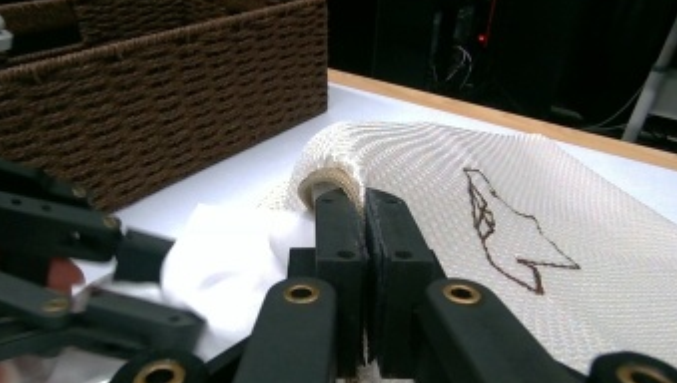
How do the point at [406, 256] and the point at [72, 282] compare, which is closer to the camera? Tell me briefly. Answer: The point at [406, 256], I think.
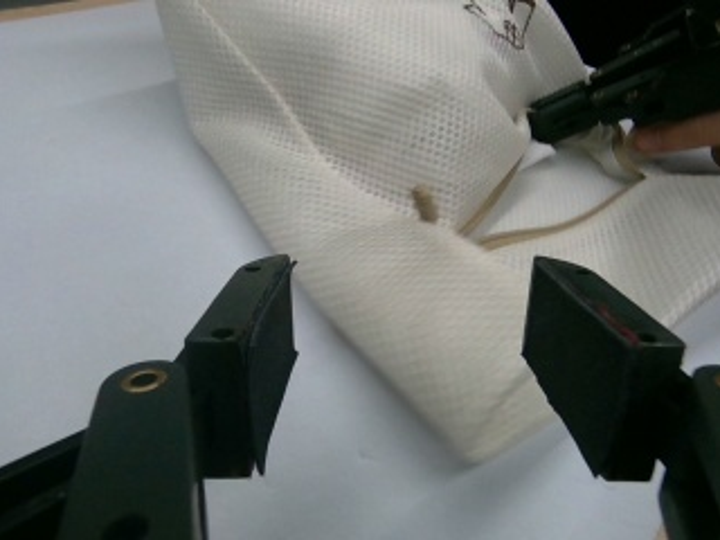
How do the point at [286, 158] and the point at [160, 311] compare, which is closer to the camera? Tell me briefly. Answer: The point at [160, 311], I think.
